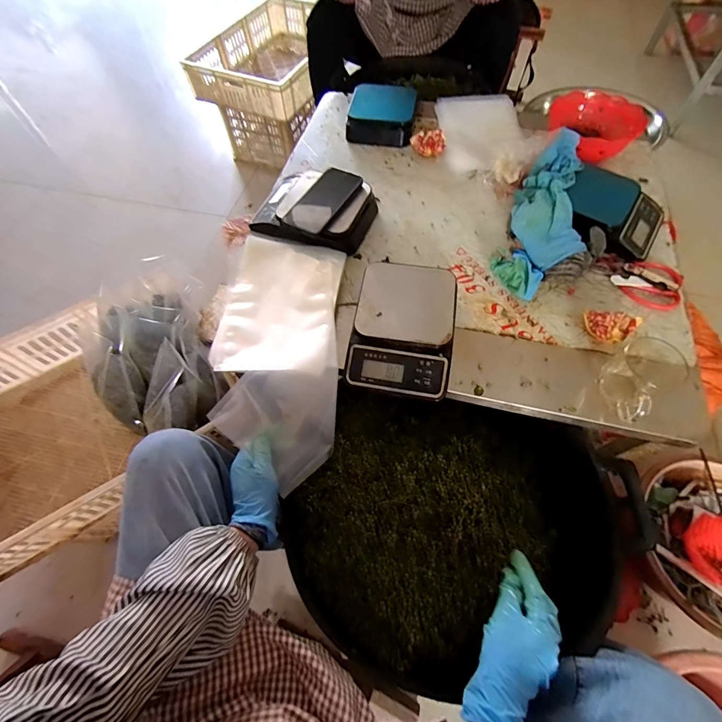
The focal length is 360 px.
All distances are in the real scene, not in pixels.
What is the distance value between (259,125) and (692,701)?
71.58 inches

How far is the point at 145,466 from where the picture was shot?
44.9 cm

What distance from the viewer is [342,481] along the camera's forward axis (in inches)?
21.27

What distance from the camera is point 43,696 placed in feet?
0.965

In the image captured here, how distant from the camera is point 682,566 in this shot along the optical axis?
71.6 cm

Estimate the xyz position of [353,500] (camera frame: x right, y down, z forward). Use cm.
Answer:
(-1.0, 20.1, 51.8)

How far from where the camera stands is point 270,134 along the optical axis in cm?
141.7

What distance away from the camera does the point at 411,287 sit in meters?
0.551

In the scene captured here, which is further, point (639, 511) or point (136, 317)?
point (136, 317)

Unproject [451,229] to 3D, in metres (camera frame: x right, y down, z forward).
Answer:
(0.176, -0.255, 0.696)

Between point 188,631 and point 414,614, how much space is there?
0.267 meters

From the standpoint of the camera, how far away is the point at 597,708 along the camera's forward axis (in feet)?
1.208

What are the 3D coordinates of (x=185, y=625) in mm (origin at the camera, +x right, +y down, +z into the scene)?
(-179, 269, 366)

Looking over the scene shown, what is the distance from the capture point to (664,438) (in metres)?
0.499

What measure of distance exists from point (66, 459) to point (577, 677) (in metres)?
0.867

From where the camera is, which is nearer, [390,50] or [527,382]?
[527,382]

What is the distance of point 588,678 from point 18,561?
845 millimetres

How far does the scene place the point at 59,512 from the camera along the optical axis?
0.549 m

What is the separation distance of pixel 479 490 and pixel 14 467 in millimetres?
845

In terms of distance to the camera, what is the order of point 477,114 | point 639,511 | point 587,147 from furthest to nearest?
point 477,114 → point 587,147 → point 639,511

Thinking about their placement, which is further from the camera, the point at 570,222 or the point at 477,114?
the point at 477,114

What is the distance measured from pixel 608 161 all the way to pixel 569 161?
202 millimetres

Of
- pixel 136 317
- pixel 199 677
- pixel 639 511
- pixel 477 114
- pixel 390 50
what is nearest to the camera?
pixel 199 677
